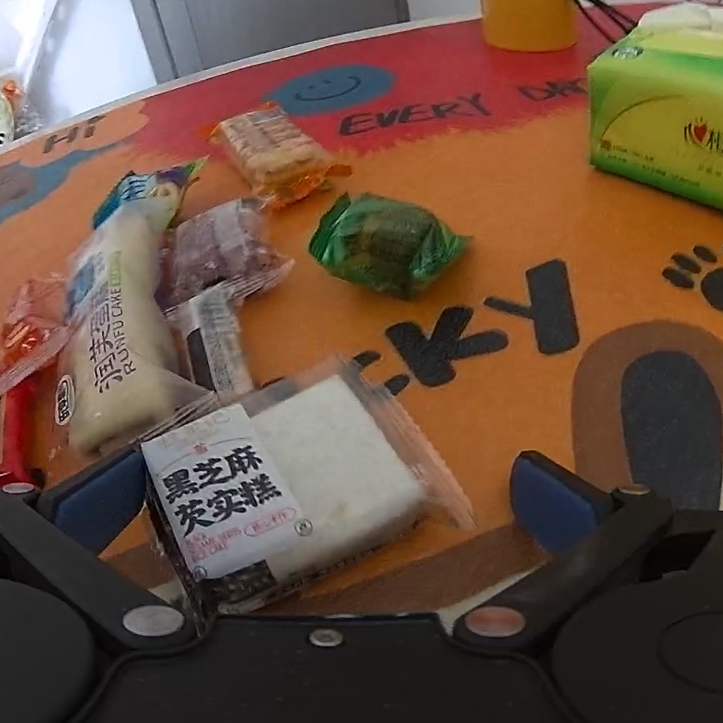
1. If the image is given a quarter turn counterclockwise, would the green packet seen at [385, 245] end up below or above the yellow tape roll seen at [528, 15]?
below
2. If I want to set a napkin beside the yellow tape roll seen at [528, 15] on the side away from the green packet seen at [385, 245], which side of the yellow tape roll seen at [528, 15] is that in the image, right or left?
right
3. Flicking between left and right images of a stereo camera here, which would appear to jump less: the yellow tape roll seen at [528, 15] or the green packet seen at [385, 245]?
the yellow tape roll
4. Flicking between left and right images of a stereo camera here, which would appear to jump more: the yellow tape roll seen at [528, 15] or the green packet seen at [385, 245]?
the green packet
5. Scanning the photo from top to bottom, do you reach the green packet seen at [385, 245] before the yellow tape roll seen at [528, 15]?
no
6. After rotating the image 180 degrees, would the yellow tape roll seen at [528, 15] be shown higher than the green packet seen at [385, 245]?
no
